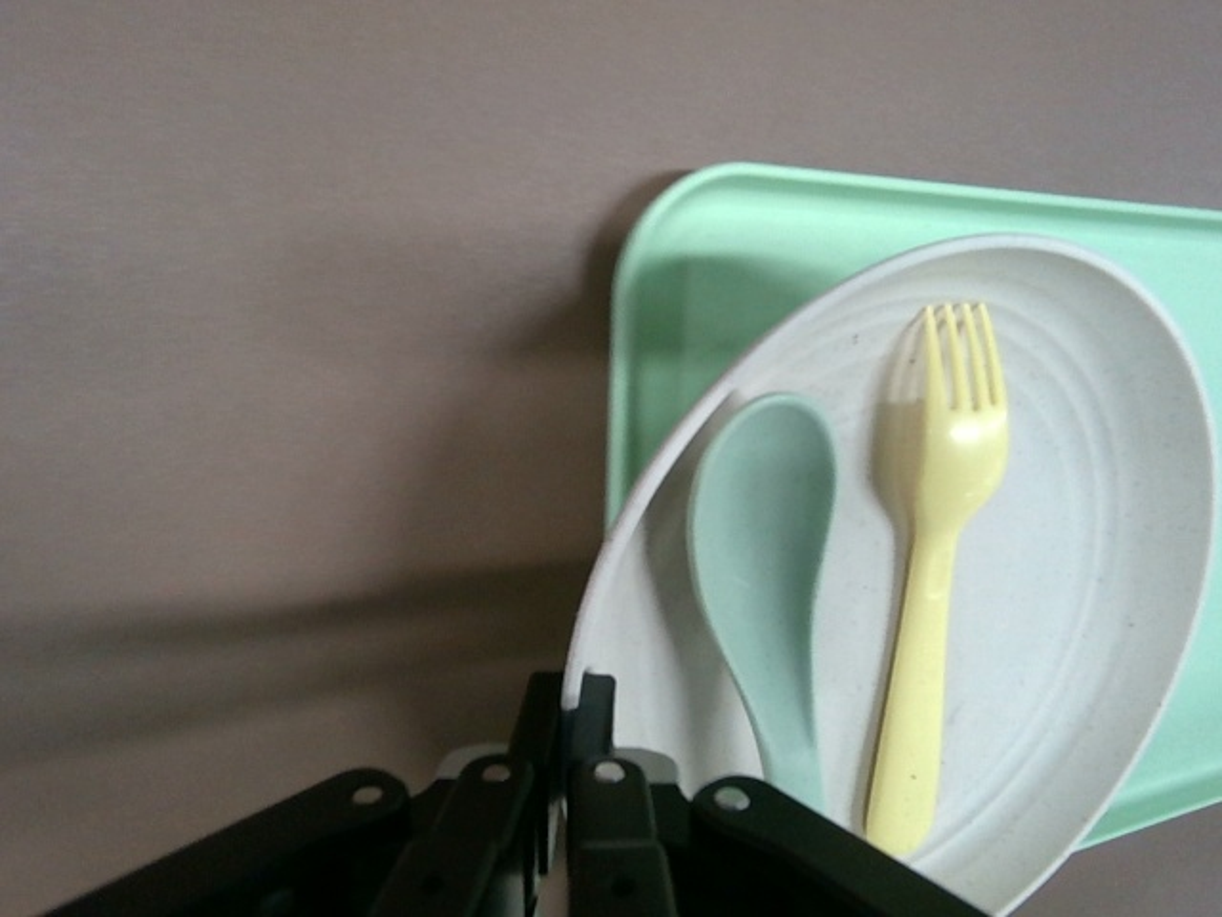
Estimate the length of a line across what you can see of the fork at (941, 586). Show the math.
Physical span ≈ 15.4 cm
Edge pixels: (912, 852), (973, 303)
Span in pixels = √((973 - 912)² + (852 - 303)²) = 552 px
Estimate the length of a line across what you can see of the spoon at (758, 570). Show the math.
Physical span ≈ 7.5 cm
Edge pixels: (753, 732), (765, 400)
Span in pixels = √((765 - 753)² + (732 - 400)²) = 332 px
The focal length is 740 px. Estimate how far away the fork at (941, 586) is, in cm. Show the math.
Distance from the camera = focal length × physical span / span in pixels = 740 × 15.4 / 552 = 20.6 cm
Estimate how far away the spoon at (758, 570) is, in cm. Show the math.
Distance from the camera = focal length × physical span / span in pixels = 740 × 7.5 / 332 = 16.7 cm
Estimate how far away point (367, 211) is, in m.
0.170
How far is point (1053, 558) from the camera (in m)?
0.223
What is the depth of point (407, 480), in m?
0.188
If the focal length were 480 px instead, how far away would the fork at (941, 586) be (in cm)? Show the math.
Distance from the camera = focal length × physical span / span in pixels = 480 × 15.4 / 552 = 13.4 cm
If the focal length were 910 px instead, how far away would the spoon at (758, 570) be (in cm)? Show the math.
Distance from the camera = focal length × physical span / span in pixels = 910 × 7.5 / 332 = 20.6 cm
